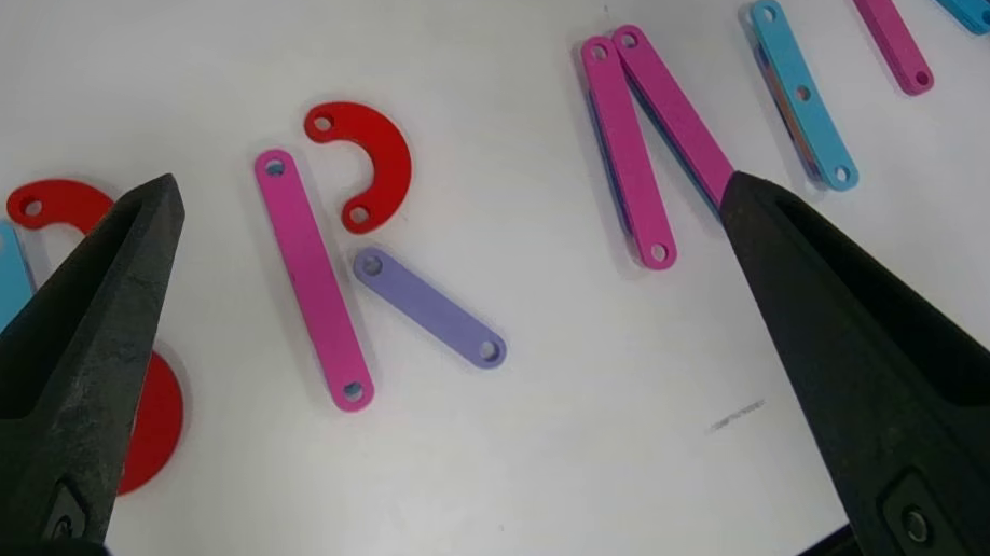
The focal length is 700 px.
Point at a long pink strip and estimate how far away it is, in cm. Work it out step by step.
Position in the image: (642, 204)
Opposite edges: (594, 38), (660, 268)
Size in the image = √((660 − 594)² + (268 − 38)²) = 239 px
Actual size ≈ 12.9 cm
Distance = focal length × actual size / size in the image = 700 × 12.9 / 239 = 37.8 cm
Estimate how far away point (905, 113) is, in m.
0.41
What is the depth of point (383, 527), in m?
0.32
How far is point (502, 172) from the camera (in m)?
0.36
